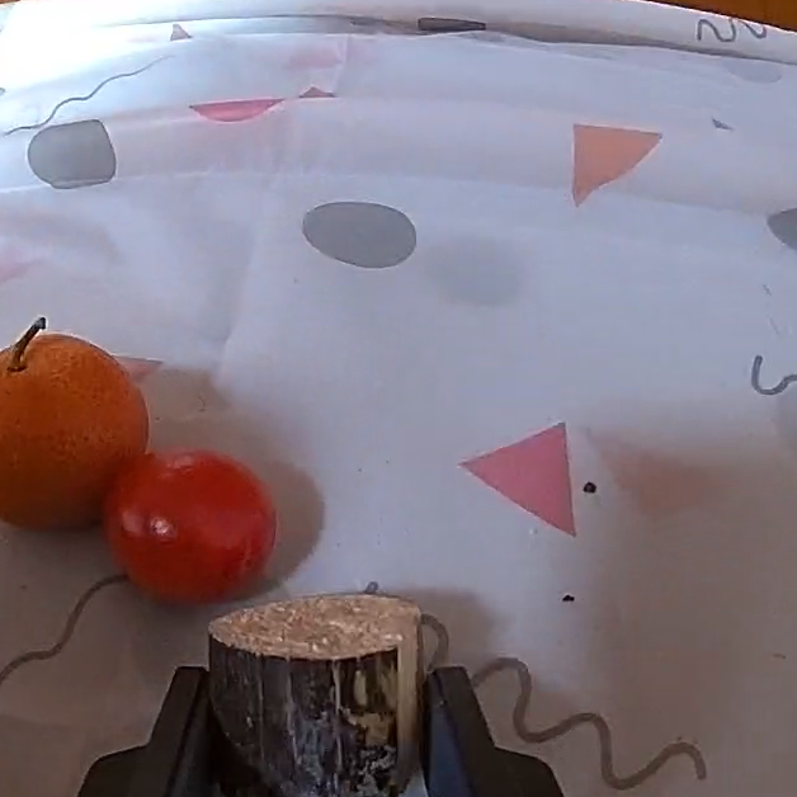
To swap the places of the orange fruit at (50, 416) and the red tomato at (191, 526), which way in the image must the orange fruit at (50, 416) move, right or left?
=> right
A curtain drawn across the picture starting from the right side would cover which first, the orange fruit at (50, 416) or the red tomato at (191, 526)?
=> the red tomato
